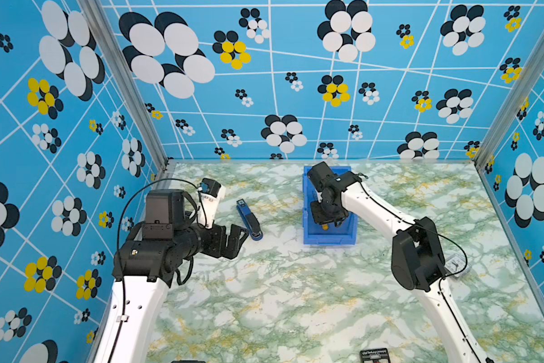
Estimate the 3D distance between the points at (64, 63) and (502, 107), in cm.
123.9
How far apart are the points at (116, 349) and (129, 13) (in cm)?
82.5
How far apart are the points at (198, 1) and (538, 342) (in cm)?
120.9
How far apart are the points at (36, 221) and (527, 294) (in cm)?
120.8
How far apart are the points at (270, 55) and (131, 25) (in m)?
0.379
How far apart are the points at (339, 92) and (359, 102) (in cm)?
7.5
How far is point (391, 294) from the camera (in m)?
0.906
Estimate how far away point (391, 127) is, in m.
1.151
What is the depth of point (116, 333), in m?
0.425
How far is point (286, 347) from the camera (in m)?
0.823
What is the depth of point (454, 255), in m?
0.954
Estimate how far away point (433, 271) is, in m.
0.661
